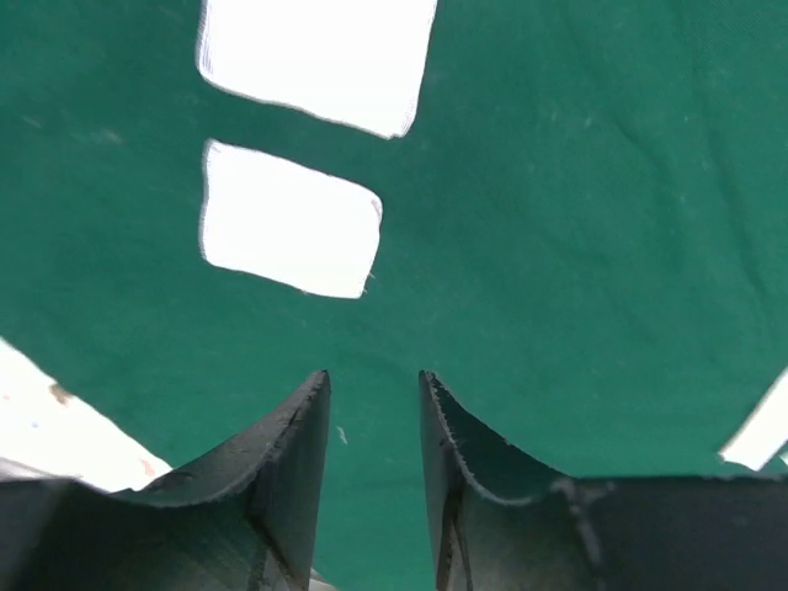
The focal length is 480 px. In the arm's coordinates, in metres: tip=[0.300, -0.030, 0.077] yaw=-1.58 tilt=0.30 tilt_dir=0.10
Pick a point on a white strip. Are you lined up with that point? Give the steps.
White strip: at (337, 60)
Going straight down, the gripper lands at: (385, 280)
Error right in the image ≈ -0.016 m
Error up in the image ≈ 0.084 m
Image right, in the arm's axes = (cos(yaw), sin(yaw)) = (cos(-1.58), sin(-1.58)) = (-0.009, -1.000)
Image up, in the arm's axes = (-sin(yaw), cos(yaw)) = (1.000, -0.009)
Move = error right × image right + error up × image up = -0.016 × (-0.009, -1.000) + 0.084 × (1.000, -0.009) = (0.084, 0.015) m
Target = tip + move = (0.300, -0.030) + (0.084, 0.015) = (0.384, -0.015) m
Length of the move = √(0.084² + 0.015²) = 0.085 m
Lined up (within 0.02 m)? 0.085 ≥ 0.02, so no
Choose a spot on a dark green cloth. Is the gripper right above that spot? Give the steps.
Dark green cloth: at (584, 185)
Going straight down, the gripper lands at: (385, 280)
Error right in the image ≈ 0.075 m
Error up in the image ≈ 0.044 m
Image right, in the arm's axes = (cos(yaw), sin(yaw)) = (cos(-1.58), sin(-1.58)) = (-0.009, -1.000)
Image up, in the arm's axes = (-sin(yaw), cos(yaw)) = (1.000, -0.009)
Move = error right × image right + error up × image up = 0.075 × (-0.009, -1.000) + 0.044 × (1.000, -0.009) = (0.043, -0.075) m
Target = tip + move = (0.300, -0.030) + (0.043, -0.075) = (0.343, -0.105) m
Length of the move = √(0.043² + (-0.075)²) = 0.086 m
Lined up (within 0.02 m)? 0.086 ≥ 0.02, so no
